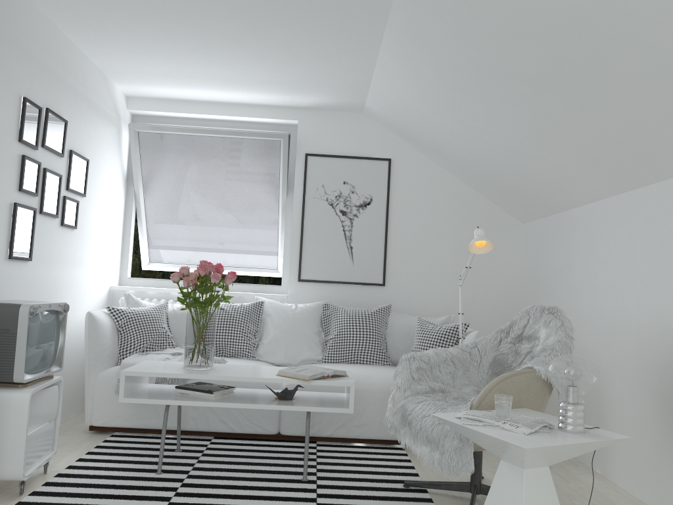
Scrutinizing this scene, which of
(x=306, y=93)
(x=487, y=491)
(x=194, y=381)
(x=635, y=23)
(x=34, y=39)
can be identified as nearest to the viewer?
(x=635, y=23)

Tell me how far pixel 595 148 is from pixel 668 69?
2.90ft

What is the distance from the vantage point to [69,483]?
277cm

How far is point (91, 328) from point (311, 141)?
228 centimetres

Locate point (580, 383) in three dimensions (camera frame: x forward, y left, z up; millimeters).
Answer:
(2069, -867, -463)

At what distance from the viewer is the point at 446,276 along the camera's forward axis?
4.86m

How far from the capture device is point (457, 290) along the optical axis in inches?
191

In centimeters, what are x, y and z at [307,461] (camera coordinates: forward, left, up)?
(302, 15, -108)

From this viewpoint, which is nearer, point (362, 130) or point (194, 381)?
point (194, 381)

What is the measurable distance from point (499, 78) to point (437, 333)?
1745mm

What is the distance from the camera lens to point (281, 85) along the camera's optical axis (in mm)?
4353

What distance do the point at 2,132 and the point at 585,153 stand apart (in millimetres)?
3083

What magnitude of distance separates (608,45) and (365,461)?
247 centimetres

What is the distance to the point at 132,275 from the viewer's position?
9.09m

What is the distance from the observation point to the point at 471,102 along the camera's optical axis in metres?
3.48

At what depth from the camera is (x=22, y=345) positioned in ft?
8.40

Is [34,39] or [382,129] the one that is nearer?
[34,39]

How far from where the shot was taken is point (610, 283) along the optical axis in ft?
11.2

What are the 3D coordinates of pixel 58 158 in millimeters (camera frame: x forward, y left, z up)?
(3645, 1741, 586)

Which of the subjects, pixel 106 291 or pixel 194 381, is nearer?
pixel 194 381

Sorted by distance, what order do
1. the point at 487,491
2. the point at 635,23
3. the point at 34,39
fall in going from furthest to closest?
the point at 34,39
the point at 487,491
the point at 635,23

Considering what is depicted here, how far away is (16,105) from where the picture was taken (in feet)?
10.2

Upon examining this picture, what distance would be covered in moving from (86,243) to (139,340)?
0.82m
